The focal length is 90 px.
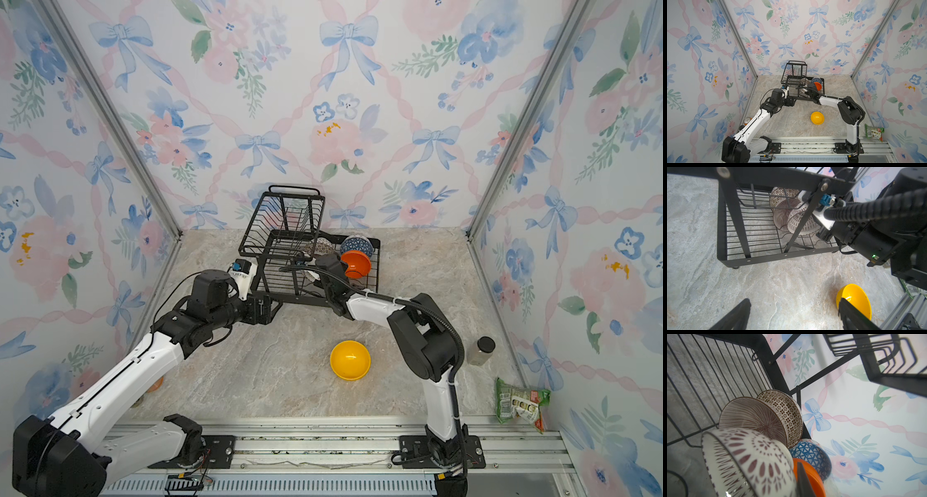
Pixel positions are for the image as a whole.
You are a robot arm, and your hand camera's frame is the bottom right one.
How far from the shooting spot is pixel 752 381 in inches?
9.69

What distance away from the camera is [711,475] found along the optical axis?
0.097m

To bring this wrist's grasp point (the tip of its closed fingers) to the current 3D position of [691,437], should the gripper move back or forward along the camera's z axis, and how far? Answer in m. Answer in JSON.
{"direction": "forward", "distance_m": 0.037}

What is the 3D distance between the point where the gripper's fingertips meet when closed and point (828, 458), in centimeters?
14.6

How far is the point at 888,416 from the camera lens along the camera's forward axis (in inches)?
10.95

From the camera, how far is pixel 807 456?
0.274 m

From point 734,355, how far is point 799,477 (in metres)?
0.282

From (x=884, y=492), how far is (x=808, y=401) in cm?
49.3

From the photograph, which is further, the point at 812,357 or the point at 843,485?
the point at 843,485

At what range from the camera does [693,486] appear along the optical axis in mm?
120

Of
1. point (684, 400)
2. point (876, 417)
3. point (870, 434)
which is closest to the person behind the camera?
point (684, 400)

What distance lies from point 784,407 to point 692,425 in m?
0.142

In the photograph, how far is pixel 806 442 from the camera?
0.212 metres

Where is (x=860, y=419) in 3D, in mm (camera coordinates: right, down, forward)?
(244, 12, 312)

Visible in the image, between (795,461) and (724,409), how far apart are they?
0.453 ft

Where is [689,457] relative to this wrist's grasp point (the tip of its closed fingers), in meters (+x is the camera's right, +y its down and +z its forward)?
(-0.137, 0.003, 0.030)

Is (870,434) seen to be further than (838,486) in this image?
No

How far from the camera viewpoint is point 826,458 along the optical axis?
21.4 cm

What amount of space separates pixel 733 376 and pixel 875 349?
27.5 cm

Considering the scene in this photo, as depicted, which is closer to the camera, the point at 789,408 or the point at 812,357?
the point at 789,408

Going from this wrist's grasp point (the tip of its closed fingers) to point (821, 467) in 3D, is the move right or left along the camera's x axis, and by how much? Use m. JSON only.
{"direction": "right", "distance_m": 0.087}

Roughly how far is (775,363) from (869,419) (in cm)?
34.0

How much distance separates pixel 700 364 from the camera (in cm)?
16.7

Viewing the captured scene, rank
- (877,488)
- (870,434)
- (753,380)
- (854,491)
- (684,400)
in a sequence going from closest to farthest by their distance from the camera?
(684,400)
(753,380)
(870,434)
(877,488)
(854,491)

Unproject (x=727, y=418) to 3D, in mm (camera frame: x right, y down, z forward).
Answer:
(-99, 4, 144)

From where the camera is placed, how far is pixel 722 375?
0.190m

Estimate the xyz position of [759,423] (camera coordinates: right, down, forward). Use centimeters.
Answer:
(-5.7, 1.3, 17.2)
